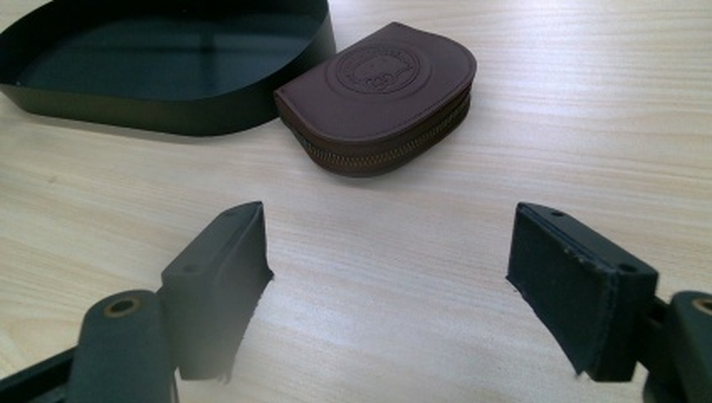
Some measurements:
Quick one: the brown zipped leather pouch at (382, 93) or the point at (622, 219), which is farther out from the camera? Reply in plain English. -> Measured from the camera, the farther of the point at (622, 219) and the brown zipped leather pouch at (382, 93) is the brown zipped leather pouch at (382, 93).
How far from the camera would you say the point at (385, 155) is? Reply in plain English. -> Relative to the camera, the point at (385, 155) sits at a depth of 7.2 inches.
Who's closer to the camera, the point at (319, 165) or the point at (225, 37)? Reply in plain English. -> When the point at (319, 165) and the point at (225, 37) are compared by distance to the camera, the closer is the point at (319, 165).
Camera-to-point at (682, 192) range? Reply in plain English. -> The point at (682, 192) lies at roughly 6.5 inches from the camera.
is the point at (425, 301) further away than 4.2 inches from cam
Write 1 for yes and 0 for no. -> 1
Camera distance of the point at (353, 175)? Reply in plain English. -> In camera coordinates, the point at (353, 175) has a depth of 7.6 inches.
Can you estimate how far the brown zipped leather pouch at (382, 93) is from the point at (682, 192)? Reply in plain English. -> The point at (682, 192) and the brown zipped leather pouch at (382, 93) are 5.8 inches apart.
